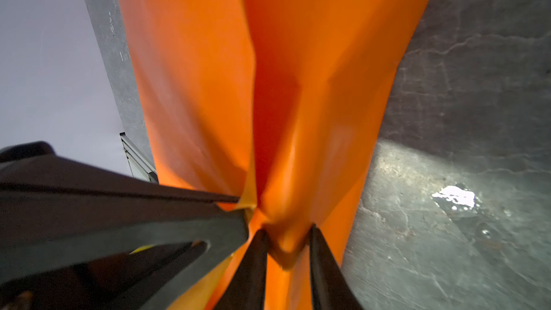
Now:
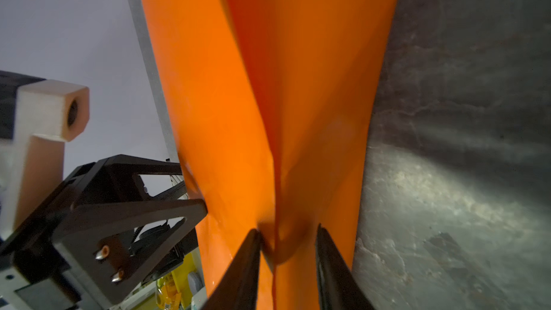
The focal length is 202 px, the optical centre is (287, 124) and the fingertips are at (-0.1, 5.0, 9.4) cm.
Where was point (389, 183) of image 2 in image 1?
[404, 135]
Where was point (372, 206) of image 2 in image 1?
[380, 162]
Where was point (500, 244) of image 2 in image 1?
[520, 187]
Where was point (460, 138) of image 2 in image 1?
[499, 76]
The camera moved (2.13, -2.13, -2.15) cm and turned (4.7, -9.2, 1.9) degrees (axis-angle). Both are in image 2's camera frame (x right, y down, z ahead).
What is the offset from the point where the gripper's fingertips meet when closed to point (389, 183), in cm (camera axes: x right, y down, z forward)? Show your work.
Same point in image 1: (404, 135)
Lens distortion: small
With the camera's turn undone = (404, 135) rotated by (-4.7, 9.2, -1.9) degrees = (454, 149)
Disparity in x = 454 - 389 = 65 px
Pixels from centre = 454 - 287 = 167 px
Depth = (focal length · move right - pixels from centre · move ahead) / disparity = (202 · 2.13 - 167 · (-2.15)) / 65 = (430.26 - (-359.05)) / 65 = 789.31 / 65 = 12.1 cm
Right of the camera ≈ 6.1 cm
Down from the camera ≈ 3.3 cm
From the fingertips = (right, down, depth) - fingertips = (6.1, 3.3, 12.1) - (-0.1, 5.0, 9.4) = (6.2, -1.7, 2.7) cm
Between the fingers? no
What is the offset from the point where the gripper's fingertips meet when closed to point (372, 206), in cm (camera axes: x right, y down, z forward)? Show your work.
Same point in image 1: (380, 162)
Lens distortion: small
With the camera's turn undone = (380, 162) rotated by (-4.7, 9.2, -1.9) degrees = (427, 180)
Disparity in x = 427 - 372 = 55 px
Pixels from centre = 427 - 287 = 140 px
Depth = (focal length · move right - pixels from centre · move ahead) / disparity = (202 · 2.13 - 140 · (-2.15)) / 55 = (430.26 - (-301)) / 55 = 731.26 / 55 = 13.3 cm
Right of the camera ≈ 5.6 cm
Down from the camera ≈ 5.0 cm
From the fingertips = (right, down, depth) - fingertips = (5.6, 5.0, 13.3) - (-0.1, 5.0, 9.4) = (5.7, 0.0, 3.9) cm
Between the fingers? no
